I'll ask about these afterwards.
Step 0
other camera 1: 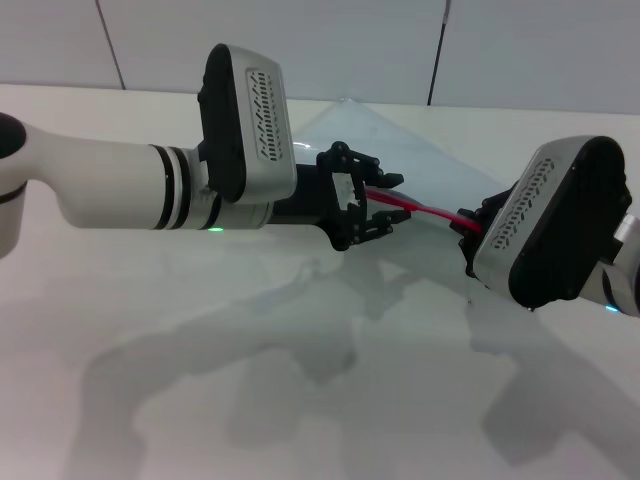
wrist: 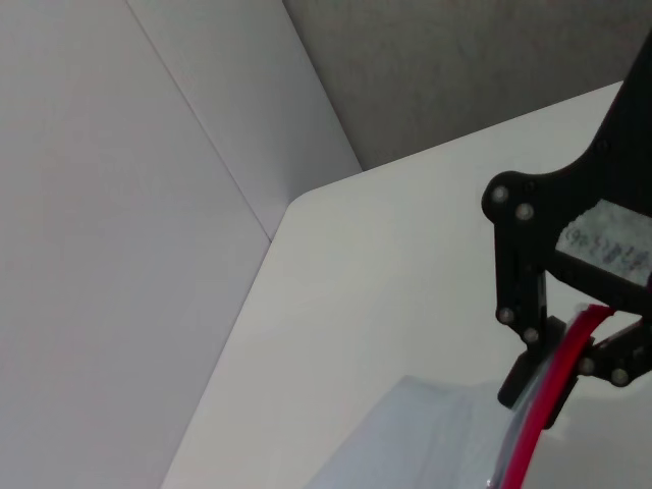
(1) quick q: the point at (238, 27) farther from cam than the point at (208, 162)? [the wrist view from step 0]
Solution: Yes
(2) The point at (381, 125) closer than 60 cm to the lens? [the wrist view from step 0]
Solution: No
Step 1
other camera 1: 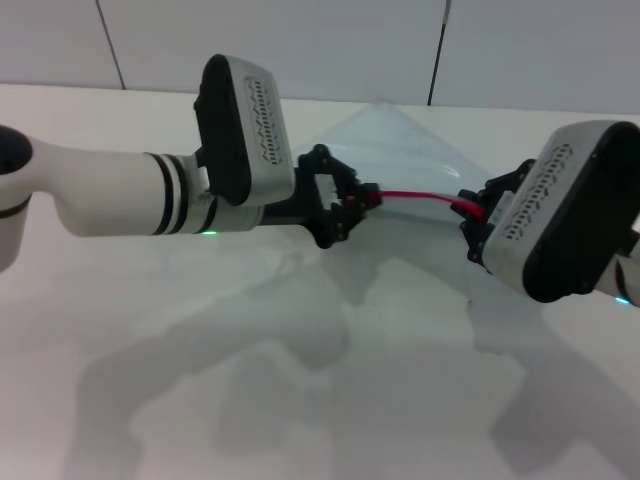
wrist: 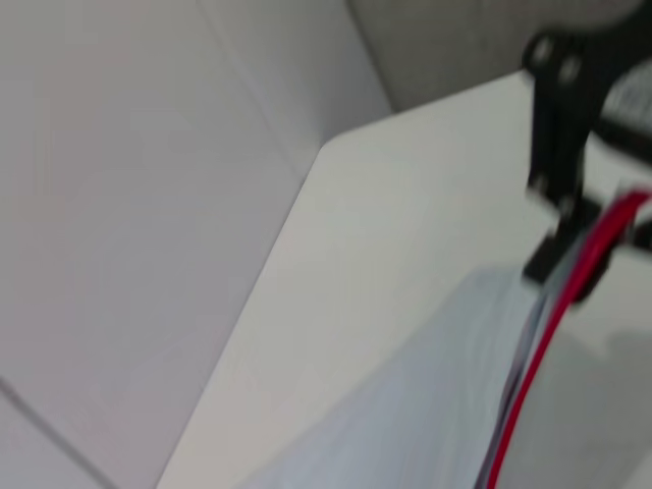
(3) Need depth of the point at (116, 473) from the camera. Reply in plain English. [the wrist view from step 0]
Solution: The scene depth at the point at (116, 473) is 38.9 cm.
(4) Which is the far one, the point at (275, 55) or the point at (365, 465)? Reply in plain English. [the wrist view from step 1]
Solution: Of the point at (275, 55) and the point at (365, 465), the more remote from the camera is the point at (275, 55).
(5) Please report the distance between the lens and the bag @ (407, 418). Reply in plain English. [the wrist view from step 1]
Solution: The distance from the camera to the bag @ (407, 418) comes out to 34.5 cm.
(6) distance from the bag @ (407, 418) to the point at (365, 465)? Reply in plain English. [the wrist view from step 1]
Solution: Between the bag @ (407, 418) and the point at (365, 465), the distance is 3.4 cm.
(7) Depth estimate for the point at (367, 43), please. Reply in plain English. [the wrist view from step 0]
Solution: Relative to the camera, the point at (367, 43) sits at a depth of 82.8 cm.
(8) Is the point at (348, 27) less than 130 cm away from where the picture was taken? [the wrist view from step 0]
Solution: Yes
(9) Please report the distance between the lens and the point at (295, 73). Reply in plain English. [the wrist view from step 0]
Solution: The point at (295, 73) sits 82.6 cm from the camera.
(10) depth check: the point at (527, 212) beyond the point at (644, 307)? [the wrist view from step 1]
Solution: Yes
